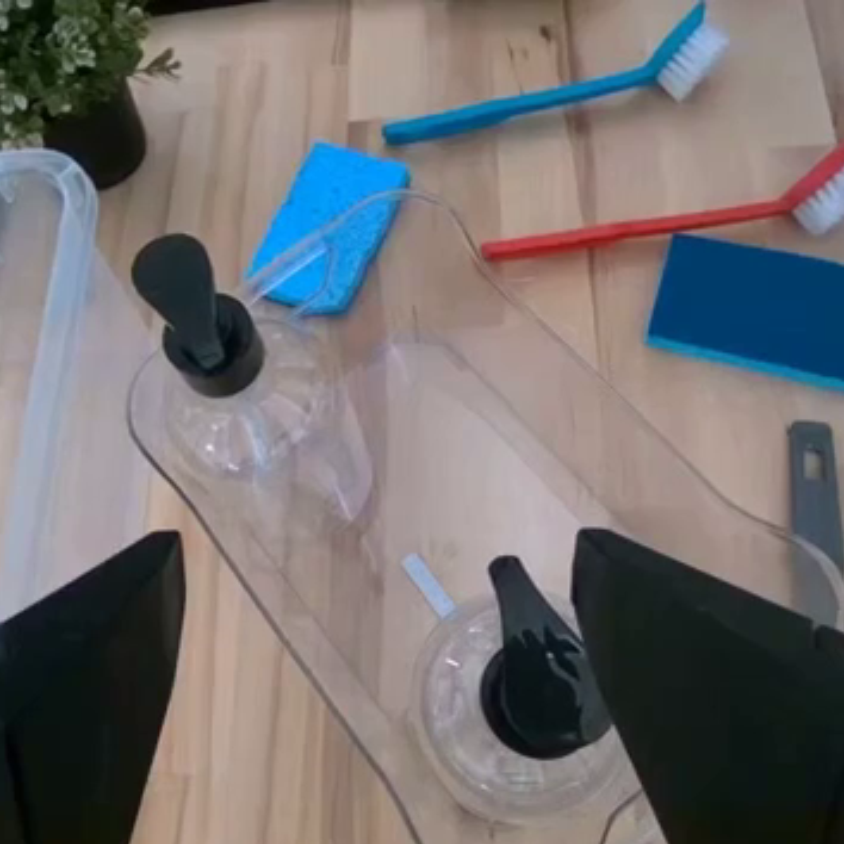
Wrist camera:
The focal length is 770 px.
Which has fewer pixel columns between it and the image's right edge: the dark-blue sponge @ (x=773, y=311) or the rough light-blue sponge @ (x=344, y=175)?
the dark-blue sponge

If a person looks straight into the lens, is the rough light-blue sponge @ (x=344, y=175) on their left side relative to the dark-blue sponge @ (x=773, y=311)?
no

